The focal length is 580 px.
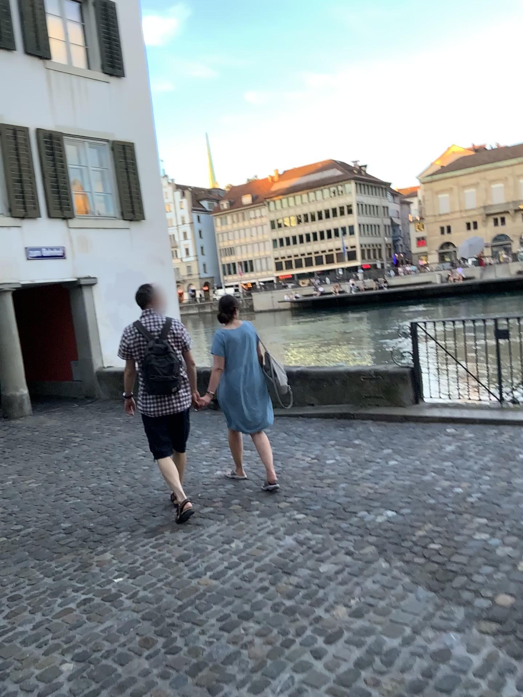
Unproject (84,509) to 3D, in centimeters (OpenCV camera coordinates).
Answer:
(-136, 130, 449)

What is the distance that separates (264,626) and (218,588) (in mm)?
482

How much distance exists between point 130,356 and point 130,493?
1.34 meters

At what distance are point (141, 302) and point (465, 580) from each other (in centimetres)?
270

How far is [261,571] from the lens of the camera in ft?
10.5

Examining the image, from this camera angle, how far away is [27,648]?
2.65 m

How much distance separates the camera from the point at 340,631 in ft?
8.32

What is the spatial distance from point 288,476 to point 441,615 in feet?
7.80

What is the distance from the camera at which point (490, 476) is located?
4.43 meters

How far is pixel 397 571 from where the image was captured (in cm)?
303

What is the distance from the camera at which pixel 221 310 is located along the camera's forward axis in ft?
15.5

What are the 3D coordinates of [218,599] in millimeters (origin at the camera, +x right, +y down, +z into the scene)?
(-214, 1305, 2938)

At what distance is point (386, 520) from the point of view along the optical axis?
3742 mm

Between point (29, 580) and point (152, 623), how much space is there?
1015mm

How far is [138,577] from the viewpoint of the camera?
328cm

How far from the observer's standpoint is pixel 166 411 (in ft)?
13.6

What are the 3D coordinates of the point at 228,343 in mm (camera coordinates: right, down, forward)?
(-252, 18, 4664)
